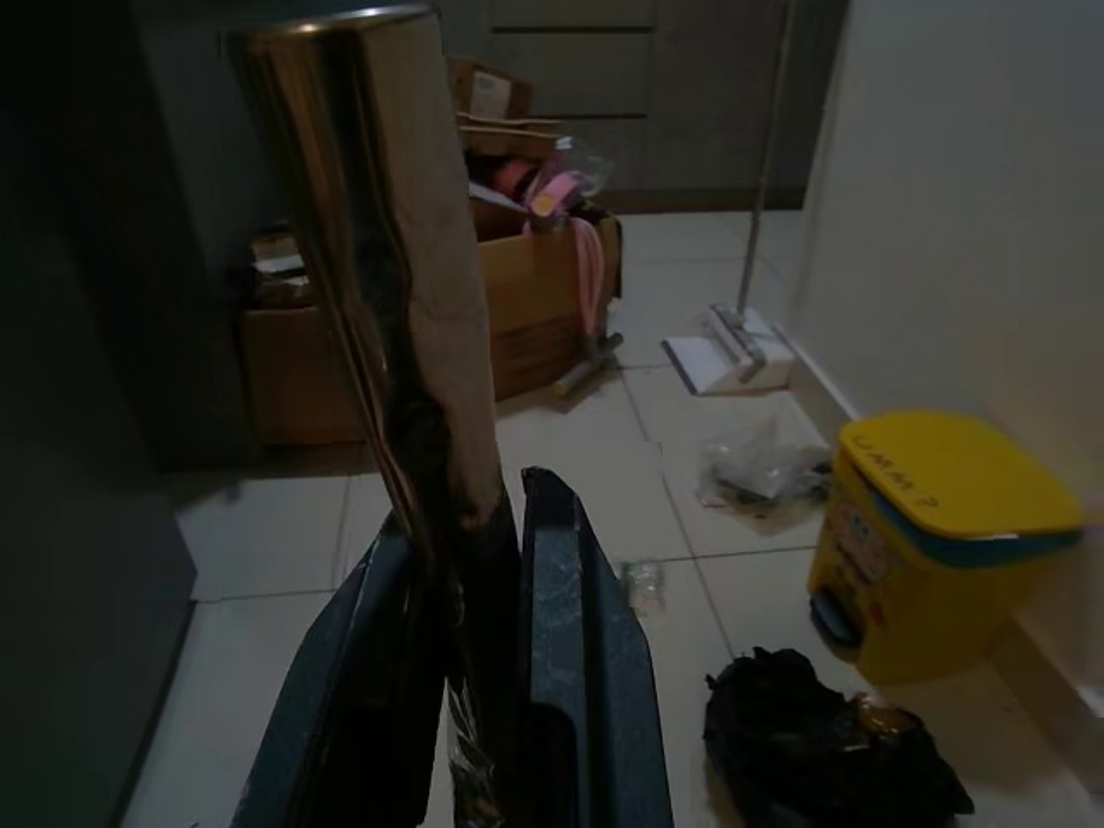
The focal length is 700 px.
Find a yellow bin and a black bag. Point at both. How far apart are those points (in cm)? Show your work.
Yellow bin: pixel (942, 544), depth ≈ 72.9 cm
Black bag: pixel (837, 759), depth ≈ 73.9 cm
Offset in the image plane ≈ 25.4 cm
Depth offset = 73.9 − 72.9 = 1.0 cm
Total distance = √(offset in the image plane² + depth offset²) = √(25.4² + 1.0²) = 25.4 cm
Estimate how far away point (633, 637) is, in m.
0.07
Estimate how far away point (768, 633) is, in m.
0.93
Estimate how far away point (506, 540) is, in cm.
7.8
